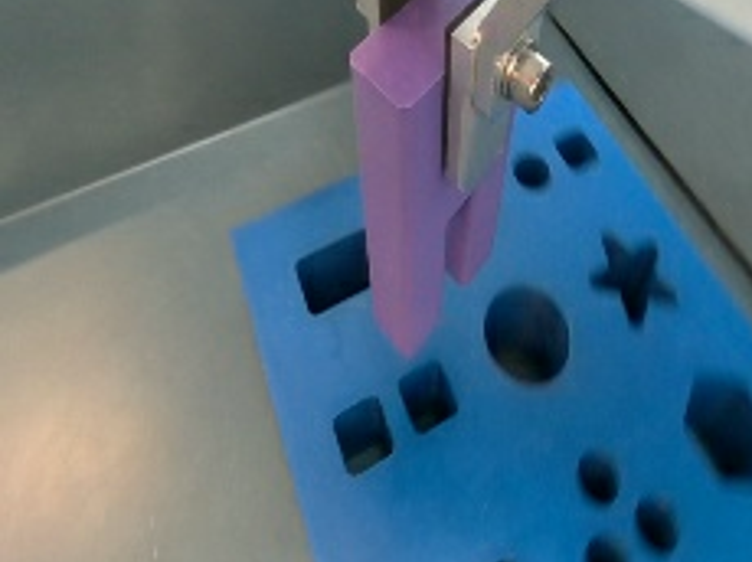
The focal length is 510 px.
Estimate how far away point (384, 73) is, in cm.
12.6
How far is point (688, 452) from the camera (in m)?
0.229
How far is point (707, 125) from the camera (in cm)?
35.1
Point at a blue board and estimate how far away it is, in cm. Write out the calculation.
Pixel: (590, 429)
Edges: (302, 512), (743, 321)
Apparent size = √((743 - 302)² + (512 - 321)²) = 481 px
Actual size ≈ 22.7 cm
Depth = focal length × actual size / apparent size = 510 × 22.7 / 481 = 24.1 cm
